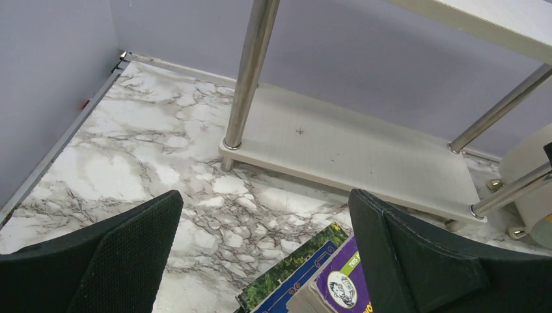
Does the green book at pixel column 254, row 293 appear on the right-hand side relative to the gripper? Format: JSON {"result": false}
To grab the purple book at pixel column 340, row 283, do I steer left or right? Format: JSON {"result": "right"}
